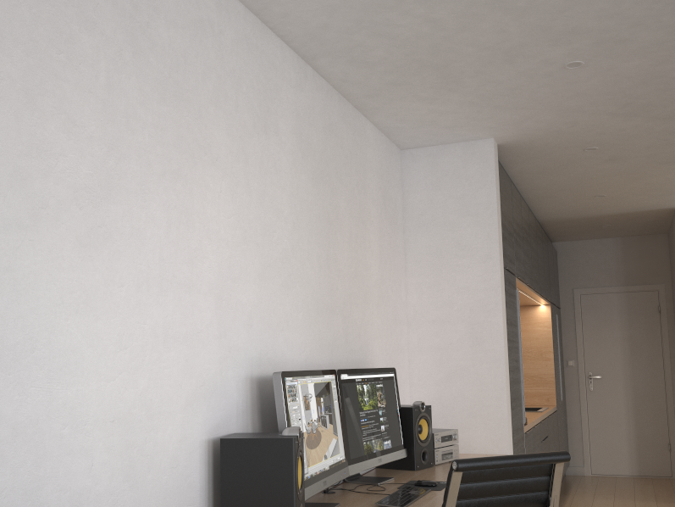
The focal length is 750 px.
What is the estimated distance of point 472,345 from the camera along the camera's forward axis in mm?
4662

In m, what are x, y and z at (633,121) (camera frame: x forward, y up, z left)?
(4.55, 0.78, -1.75)

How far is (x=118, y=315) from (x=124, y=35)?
82 centimetres

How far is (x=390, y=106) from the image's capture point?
4147mm

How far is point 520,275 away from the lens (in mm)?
5599

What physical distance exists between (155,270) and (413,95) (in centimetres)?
218

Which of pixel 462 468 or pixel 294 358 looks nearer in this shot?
pixel 462 468

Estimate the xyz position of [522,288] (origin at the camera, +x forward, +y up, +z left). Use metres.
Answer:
(6.01, -0.28, -1.47)

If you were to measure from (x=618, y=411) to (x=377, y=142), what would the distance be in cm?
556

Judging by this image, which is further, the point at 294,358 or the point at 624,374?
the point at 624,374

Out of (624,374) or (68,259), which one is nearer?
(68,259)

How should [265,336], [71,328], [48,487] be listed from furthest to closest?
[265,336] → [71,328] → [48,487]

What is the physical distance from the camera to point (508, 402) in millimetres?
4605

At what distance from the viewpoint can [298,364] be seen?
3.17 metres

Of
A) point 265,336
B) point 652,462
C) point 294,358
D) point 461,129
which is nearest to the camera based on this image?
point 265,336

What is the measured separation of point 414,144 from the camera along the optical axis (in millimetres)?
4871

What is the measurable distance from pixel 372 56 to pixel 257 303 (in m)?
1.34

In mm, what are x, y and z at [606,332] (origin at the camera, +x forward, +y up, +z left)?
(8697, -911, -3085)

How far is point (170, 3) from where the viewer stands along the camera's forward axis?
244 cm

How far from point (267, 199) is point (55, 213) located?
4.05ft

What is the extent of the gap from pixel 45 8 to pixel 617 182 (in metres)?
5.15

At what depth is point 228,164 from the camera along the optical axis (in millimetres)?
2722

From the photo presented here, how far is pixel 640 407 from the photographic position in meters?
8.47
